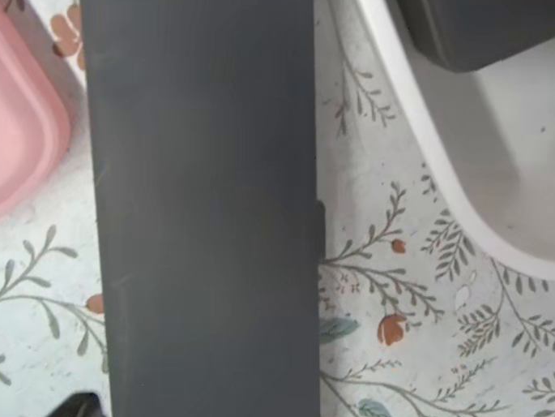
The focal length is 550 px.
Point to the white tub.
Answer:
[540, 224]

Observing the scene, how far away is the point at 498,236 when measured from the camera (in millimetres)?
145

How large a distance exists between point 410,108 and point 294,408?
112 millimetres

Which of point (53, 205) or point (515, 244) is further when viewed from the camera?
point (53, 205)

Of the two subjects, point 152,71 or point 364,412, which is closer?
point 152,71

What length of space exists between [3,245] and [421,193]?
149mm

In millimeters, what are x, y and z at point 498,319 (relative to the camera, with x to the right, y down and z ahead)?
(96, 43, 229)

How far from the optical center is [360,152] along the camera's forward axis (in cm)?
20.4

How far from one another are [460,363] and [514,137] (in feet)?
0.30

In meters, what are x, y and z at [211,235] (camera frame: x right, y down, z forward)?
(-0.019, 0.007, 0.180)

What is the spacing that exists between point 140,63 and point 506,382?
7.65 inches

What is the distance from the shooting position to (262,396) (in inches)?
7.77

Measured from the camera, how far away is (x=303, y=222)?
0.597 feet

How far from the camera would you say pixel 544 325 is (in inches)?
9.15

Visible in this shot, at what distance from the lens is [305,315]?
19.1 cm

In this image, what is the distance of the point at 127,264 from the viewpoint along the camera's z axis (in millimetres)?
181

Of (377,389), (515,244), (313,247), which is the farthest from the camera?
(377,389)

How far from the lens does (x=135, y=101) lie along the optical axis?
167mm
